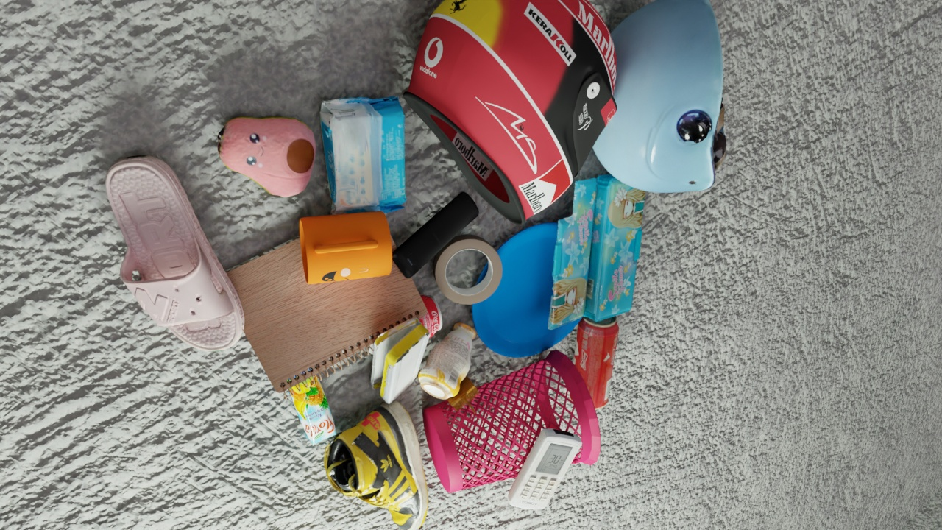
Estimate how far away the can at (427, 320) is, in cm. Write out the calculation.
Edges: (376, 345), (428, 295)
True size ≈ 9.8 cm
Size in pixels = √((428 − 376)² + (345 − 295)²) = 72 px
Focal length ≈ 680 px
Depth = focal length × true size / size in pixels = 680 × 9.8 / 72 = 92.6 cm
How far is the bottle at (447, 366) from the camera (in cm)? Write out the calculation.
Edges: (467, 325), (431, 396)
True size ≈ 11.5 cm
Size in pixels = √((467 − 431)² + (396 − 325)²) = 80 px
Depth = focal length × true size / size in pixels = 680 × 11.5 / 80 = 97.8 cm
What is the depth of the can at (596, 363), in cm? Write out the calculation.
Edges: (608, 319), (600, 407)
True size ≈ 14.9 cm
Size in pixels = √((608 − 600)² + (407 − 319)²) = 88 px
Depth = focal length × true size / size in pixels = 680 × 14.9 / 88 = 115.1 cm
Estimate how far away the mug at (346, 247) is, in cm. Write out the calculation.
Edges: (300, 250), (391, 240)
True size ≈ 10.5 cm
Size in pixels = √((391 − 300)² + (250 − 240)²) = 92 px
Depth = focal length × true size / size in pixels = 680 × 10.5 / 92 = 77.6 cm
